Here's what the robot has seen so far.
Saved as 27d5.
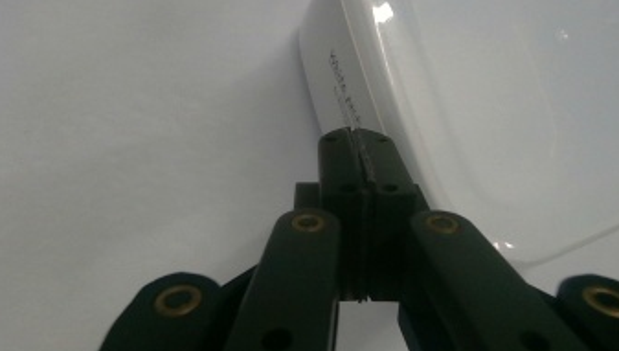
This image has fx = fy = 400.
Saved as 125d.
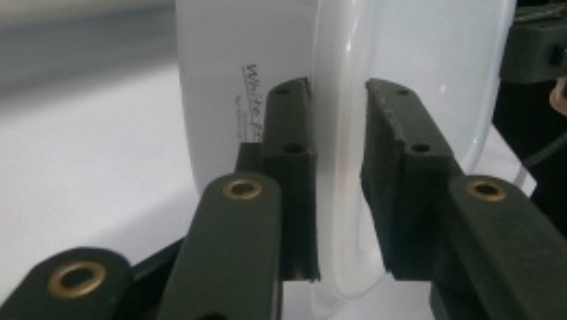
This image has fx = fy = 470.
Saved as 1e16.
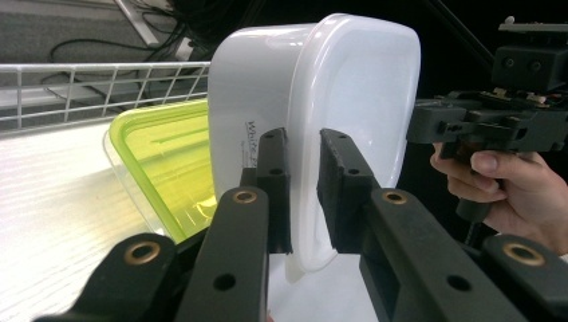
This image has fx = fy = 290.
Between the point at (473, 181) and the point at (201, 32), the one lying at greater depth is the point at (201, 32).
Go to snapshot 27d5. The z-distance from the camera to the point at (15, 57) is 13.0 cm.
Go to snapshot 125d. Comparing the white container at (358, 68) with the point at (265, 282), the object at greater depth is the white container at (358, 68).
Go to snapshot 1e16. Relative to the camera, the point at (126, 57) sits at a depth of 152.1 cm.
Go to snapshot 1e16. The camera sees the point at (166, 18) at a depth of 185.1 cm.
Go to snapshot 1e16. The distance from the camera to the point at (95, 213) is 19.1 cm.
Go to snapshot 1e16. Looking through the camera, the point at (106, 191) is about 20.3 cm away.
